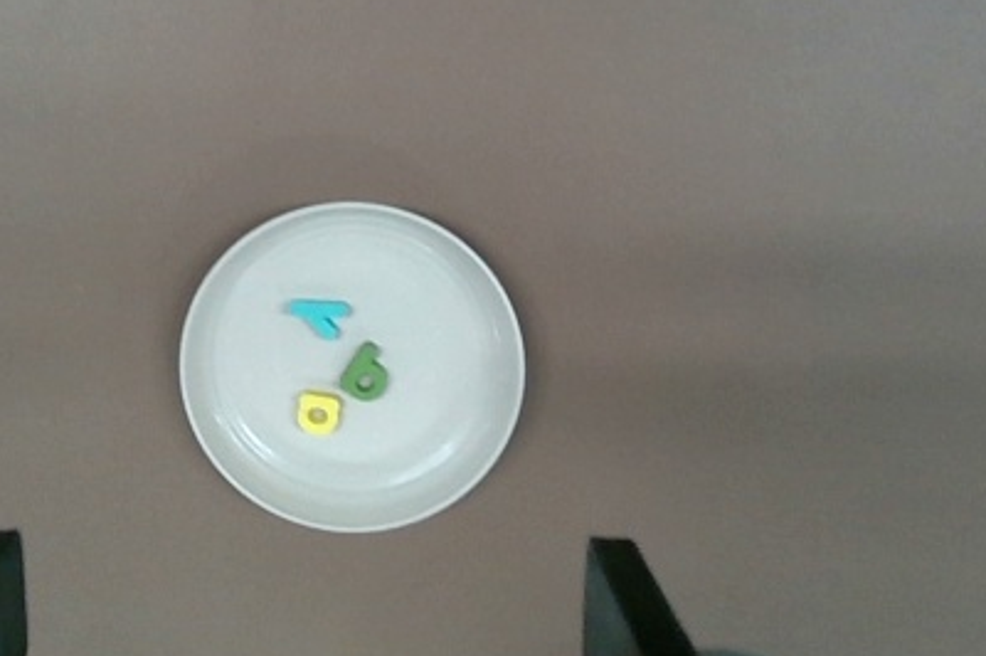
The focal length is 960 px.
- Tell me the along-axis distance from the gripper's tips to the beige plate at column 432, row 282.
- 391 millimeters.
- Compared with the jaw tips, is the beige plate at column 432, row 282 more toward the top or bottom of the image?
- Top.
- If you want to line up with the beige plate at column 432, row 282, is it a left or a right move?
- Right.
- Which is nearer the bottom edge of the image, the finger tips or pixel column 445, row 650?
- Pixel column 445, row 650.
